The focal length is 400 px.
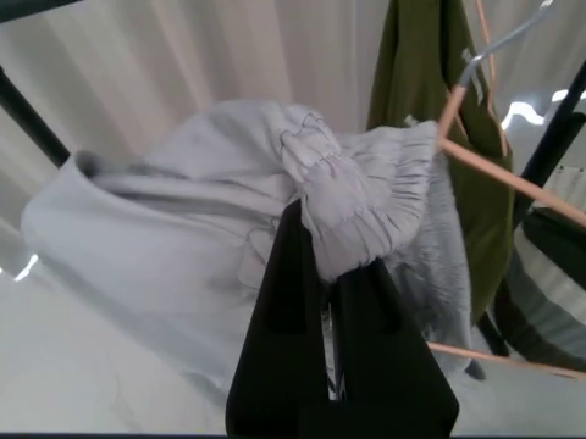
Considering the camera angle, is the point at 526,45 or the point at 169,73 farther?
the point at 526,45

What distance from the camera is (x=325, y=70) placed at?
48.56 inches

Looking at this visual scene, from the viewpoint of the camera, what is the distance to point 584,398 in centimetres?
108.0

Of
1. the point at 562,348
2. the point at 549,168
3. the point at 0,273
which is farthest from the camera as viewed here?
the point at 0,273

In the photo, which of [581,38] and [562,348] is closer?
[562,348]

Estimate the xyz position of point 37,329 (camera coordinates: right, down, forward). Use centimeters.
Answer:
(-91.4, 39.5, 136.4)

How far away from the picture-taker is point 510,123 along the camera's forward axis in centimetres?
163.9

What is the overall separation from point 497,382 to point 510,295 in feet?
0.880

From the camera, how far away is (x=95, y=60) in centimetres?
100.9

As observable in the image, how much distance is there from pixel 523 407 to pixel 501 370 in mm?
105

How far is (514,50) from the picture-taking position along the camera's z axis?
4.348 feet

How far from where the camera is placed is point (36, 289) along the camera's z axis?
1.453m

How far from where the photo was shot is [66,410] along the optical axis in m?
1.204

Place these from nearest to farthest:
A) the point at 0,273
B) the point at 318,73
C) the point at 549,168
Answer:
the point at 549,168, the point at 318,73, the point at 0,273

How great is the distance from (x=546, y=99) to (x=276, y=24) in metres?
1.178

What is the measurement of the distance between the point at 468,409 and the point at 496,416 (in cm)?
7.5

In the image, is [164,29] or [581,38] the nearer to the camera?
[164,29]

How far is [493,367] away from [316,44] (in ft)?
3.502

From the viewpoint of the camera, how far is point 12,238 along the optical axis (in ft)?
4.482

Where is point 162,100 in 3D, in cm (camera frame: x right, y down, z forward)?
(-38.8, -35.4, 116.0)

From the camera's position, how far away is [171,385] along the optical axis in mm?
1210

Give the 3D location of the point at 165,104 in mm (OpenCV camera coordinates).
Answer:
(-384, -346, 1170)

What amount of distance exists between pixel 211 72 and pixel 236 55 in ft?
0.280
